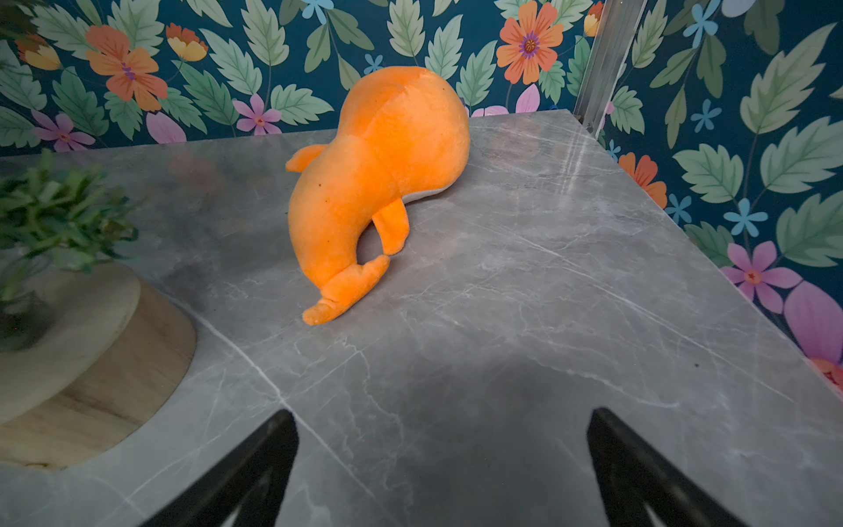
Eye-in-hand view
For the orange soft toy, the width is 11.5 centimetres.
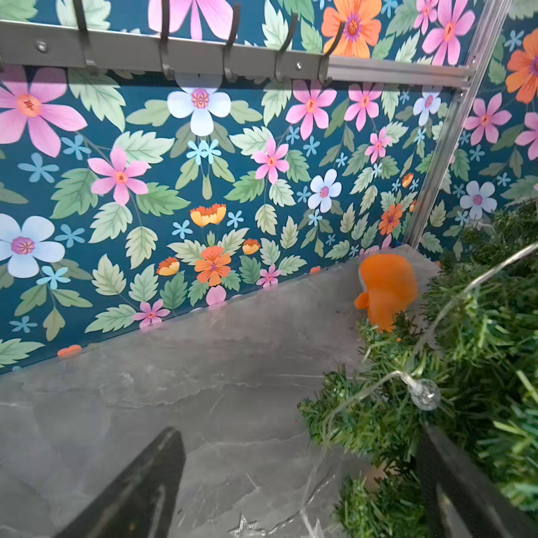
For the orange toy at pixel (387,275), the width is 12.3 centimetres.
